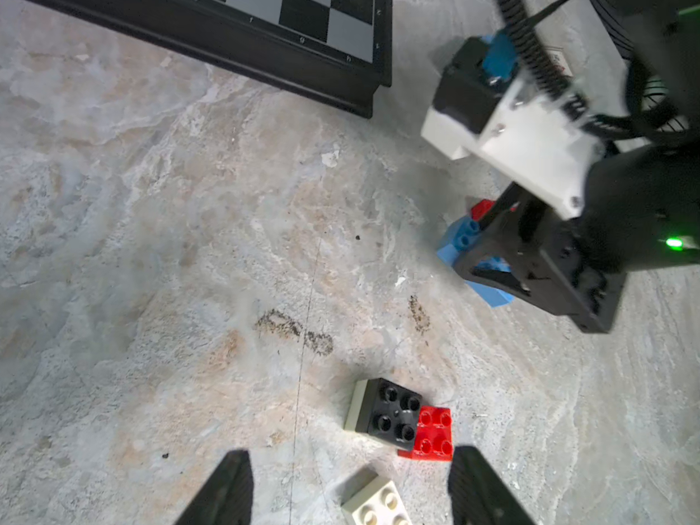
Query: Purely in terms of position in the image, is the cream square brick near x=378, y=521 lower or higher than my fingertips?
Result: lower
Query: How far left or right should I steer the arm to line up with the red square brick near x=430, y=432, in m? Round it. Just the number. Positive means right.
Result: 0.05
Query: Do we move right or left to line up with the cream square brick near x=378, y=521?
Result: right
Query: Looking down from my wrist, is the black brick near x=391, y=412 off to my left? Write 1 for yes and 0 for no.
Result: 0
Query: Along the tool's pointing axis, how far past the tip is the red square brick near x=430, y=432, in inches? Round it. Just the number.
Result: 4
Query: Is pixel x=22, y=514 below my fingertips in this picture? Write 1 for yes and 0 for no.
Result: 1
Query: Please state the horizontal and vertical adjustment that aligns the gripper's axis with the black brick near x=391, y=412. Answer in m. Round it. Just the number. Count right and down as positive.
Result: 0.03, 0.10
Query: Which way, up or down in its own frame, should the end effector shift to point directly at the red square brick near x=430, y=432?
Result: down
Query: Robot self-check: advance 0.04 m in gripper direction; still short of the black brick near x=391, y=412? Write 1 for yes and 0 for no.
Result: 1
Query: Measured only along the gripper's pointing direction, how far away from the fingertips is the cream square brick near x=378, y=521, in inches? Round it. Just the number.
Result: 3
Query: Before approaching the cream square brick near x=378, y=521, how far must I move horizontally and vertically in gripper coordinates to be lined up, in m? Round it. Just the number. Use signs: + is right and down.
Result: 0.02, 0.14
